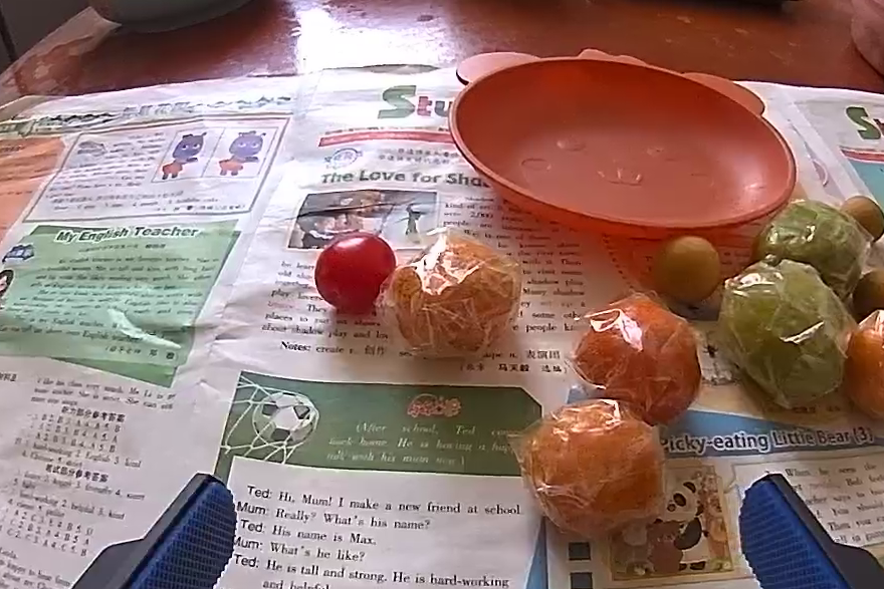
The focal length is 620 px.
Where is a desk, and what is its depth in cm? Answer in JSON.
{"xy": [386, 7], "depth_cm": 41.8}
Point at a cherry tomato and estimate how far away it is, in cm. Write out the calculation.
Position in the image: (356, 273)
Edges: (333, 307), (372, 235)
Size in pixels = √((372 - 333)² + (307 - 235)²) = 82 px
Real size ≈ 2.9 cm
Distance = focal length × real size / size in pixels = 620 × 2.9 / 82 = 21.9 cm
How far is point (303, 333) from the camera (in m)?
0.217
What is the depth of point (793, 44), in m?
0.409
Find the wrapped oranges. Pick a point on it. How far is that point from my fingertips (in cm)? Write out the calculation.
Where the fingertips would meet: at (483, 478), depth ≈ 13.1 cm
Wrapped oranges: at (594, 469), depth ≈ 15.3 cm
Ahead = object depth - fingertip depth = 15.3 - 13.1 = 2.2 cm
Right of the fingertips ≈ 2.8 cm
Down from the fingertips ≈ 0.4 cm
Straight-line distance = √(ahead² + right² + down²) = √(2.2² + 2.8² + 0.4²) = 3.6 cm
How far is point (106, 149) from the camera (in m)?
0.298
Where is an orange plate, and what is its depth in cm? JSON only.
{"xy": [622, 148], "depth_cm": 29.0}
